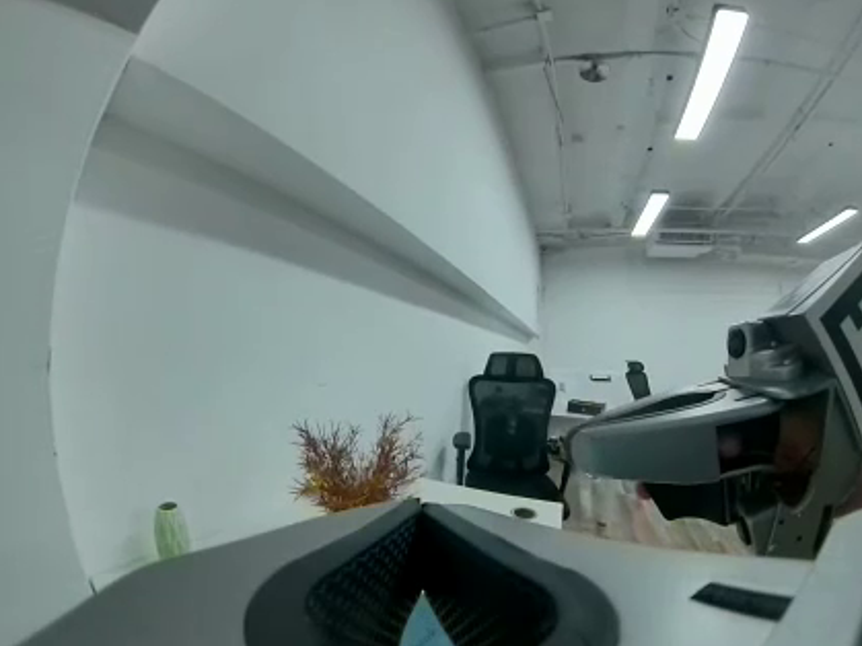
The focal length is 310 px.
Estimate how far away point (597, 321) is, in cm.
438.4
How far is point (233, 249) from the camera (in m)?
0.514
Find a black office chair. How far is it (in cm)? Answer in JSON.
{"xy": [509, 424], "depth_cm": 169.3}
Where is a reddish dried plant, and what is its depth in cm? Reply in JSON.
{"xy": [350, 463], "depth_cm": 46.0}
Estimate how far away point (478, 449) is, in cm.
171.0
